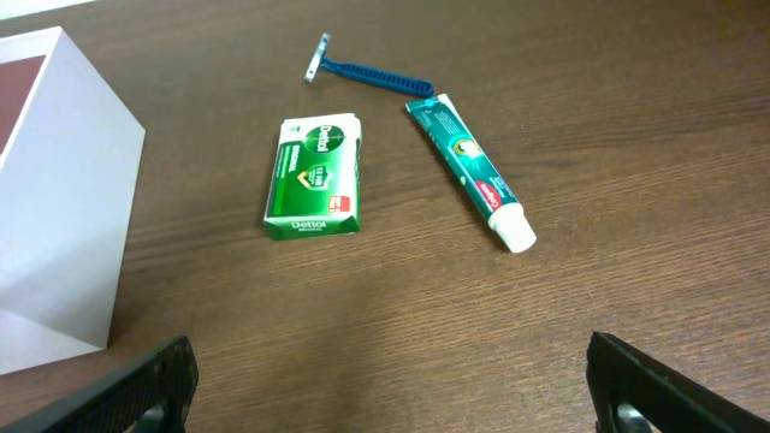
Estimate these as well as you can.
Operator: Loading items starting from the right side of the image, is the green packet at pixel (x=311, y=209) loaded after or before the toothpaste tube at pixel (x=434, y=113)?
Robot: After.
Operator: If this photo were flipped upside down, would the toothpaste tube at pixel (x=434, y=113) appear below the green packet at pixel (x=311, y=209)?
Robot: Yes.
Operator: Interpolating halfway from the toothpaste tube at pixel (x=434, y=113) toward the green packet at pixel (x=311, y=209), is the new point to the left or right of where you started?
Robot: Left.
